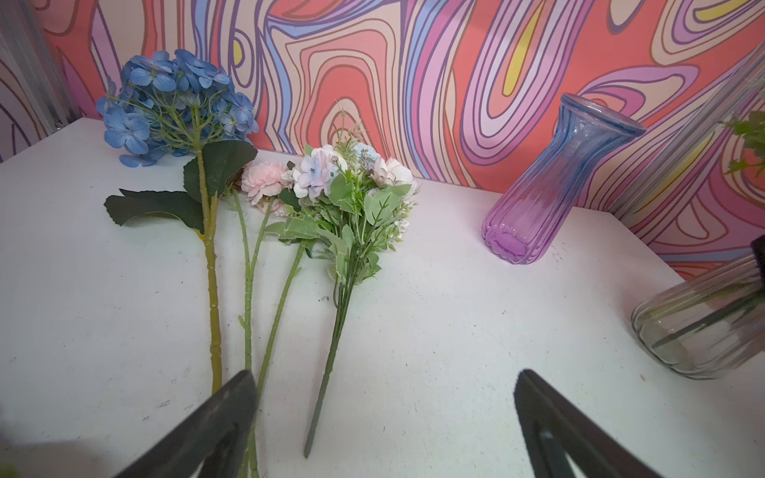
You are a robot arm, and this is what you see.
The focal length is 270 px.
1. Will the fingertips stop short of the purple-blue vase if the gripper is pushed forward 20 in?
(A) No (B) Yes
(A) No
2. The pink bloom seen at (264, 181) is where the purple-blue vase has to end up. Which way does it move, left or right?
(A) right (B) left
(B) left
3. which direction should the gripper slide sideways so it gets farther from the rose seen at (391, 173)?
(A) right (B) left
(B) left
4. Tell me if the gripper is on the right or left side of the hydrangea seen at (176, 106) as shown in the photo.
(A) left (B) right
(B) right
